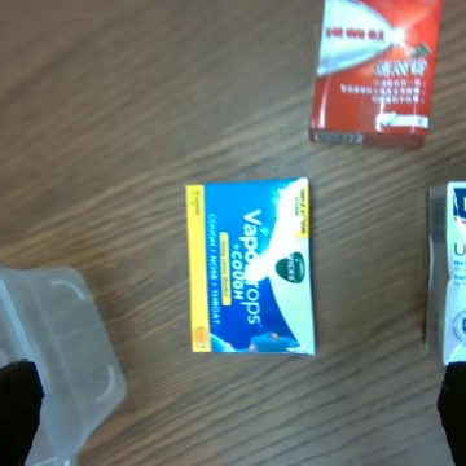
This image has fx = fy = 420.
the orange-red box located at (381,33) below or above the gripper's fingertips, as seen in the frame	above
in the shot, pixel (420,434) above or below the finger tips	below
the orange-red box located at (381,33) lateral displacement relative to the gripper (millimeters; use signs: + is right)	88
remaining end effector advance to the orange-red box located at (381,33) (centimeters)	21.0
